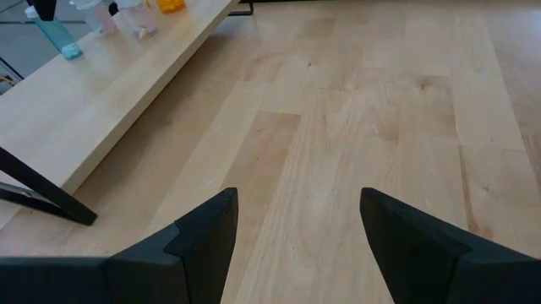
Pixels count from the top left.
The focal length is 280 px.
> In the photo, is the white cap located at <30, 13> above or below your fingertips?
Above.
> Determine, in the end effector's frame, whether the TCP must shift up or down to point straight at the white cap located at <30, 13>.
Up.
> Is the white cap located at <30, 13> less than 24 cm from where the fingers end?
No.
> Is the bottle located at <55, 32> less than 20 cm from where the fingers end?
No.
